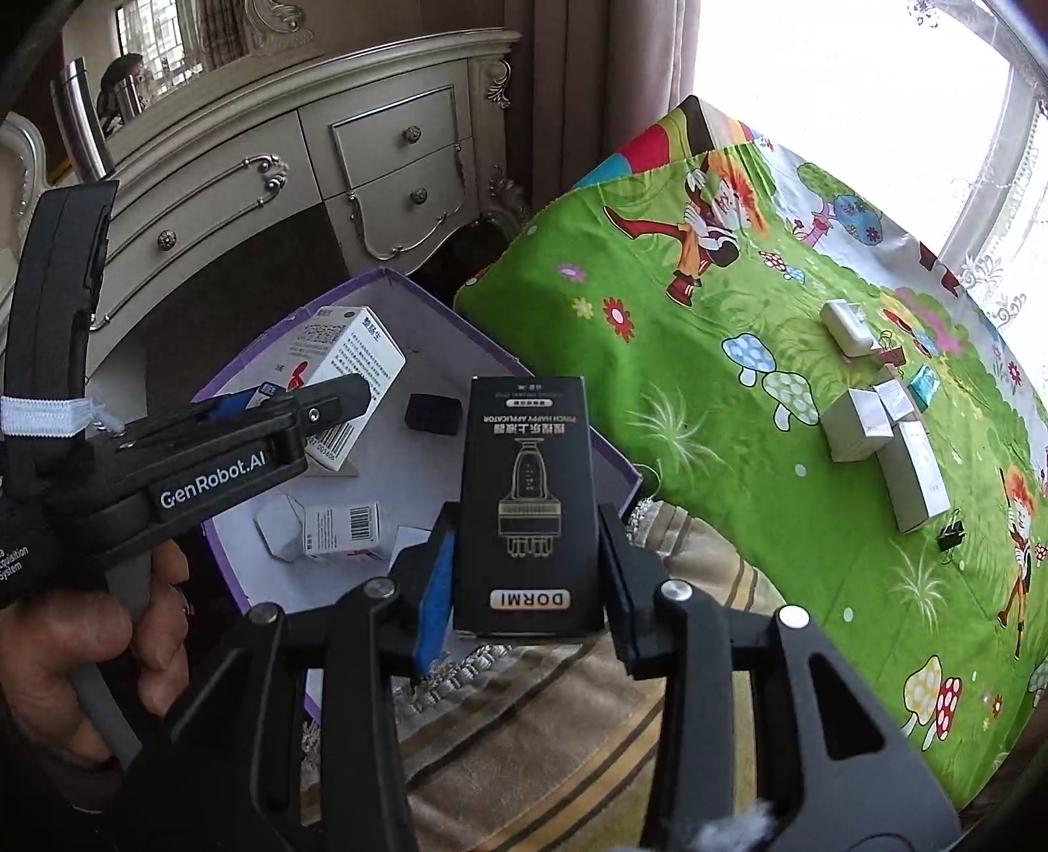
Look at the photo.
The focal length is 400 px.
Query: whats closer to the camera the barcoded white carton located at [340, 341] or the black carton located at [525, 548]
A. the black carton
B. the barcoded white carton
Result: A
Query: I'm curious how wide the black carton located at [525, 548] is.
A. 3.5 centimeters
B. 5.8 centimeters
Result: A
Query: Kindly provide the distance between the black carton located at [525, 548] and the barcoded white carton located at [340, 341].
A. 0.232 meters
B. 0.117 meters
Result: B
